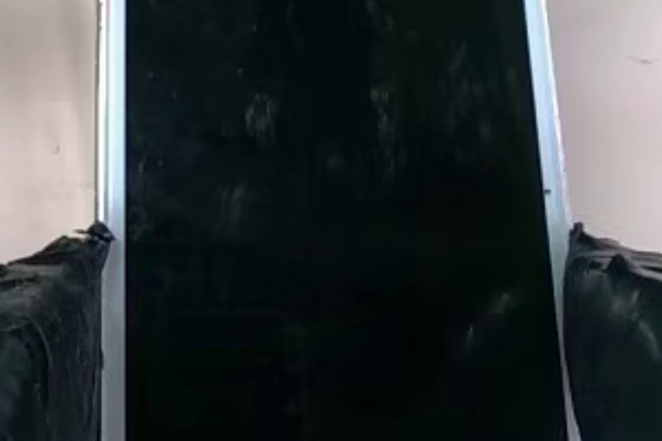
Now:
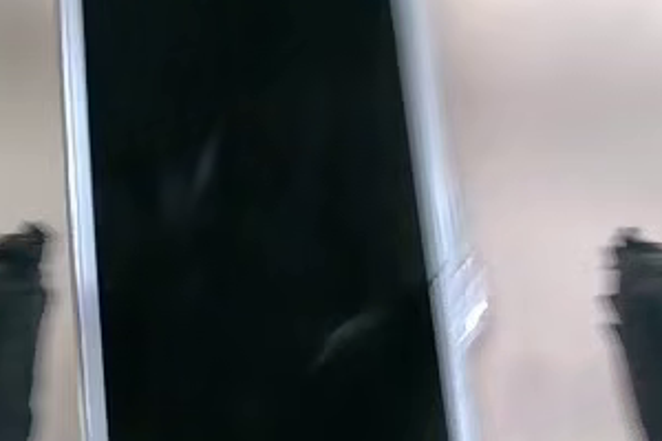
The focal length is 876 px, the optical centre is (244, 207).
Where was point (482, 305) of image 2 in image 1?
moved
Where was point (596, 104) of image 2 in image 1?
out of view
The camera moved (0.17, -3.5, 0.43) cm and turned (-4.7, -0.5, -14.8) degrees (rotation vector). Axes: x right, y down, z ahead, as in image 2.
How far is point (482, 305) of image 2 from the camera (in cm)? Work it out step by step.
Match in image 1: it moved, so can't triangulate
Depth ≈ 14.4 cm
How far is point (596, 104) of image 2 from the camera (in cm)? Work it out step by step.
Match in image 1: out of view, so can't triangulate
Depth ≈ 15.7 cm
